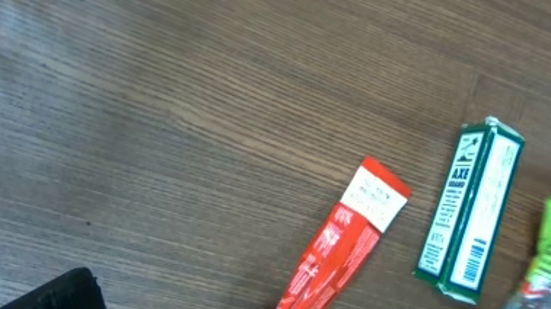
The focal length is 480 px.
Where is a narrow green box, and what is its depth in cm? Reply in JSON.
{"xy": [452, 263], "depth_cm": 25.3}
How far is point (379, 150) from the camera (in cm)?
28.0
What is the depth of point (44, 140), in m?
0.23
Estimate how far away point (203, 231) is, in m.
0.25
